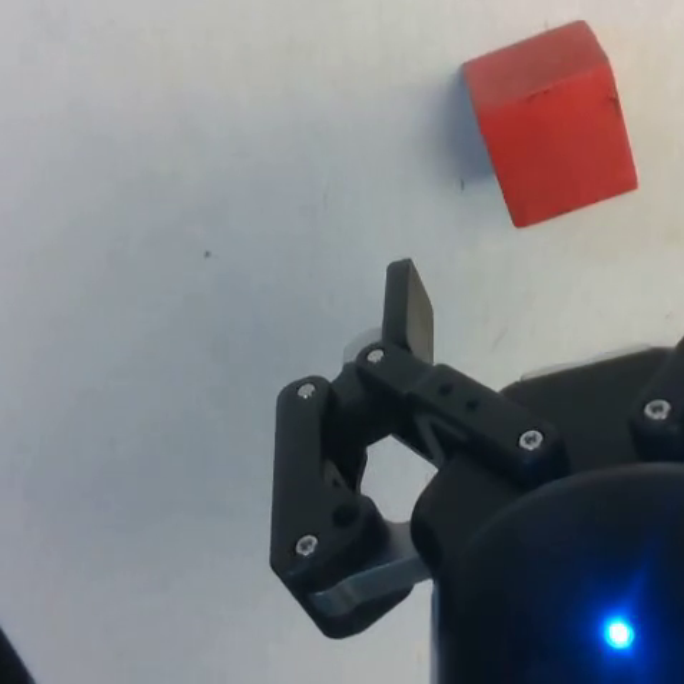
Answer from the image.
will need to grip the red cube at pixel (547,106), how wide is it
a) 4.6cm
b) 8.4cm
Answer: a
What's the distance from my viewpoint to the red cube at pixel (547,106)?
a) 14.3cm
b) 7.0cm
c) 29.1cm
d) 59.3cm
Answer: c
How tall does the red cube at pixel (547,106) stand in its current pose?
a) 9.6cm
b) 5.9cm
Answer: b
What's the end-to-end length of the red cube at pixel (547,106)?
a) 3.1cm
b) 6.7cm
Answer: b
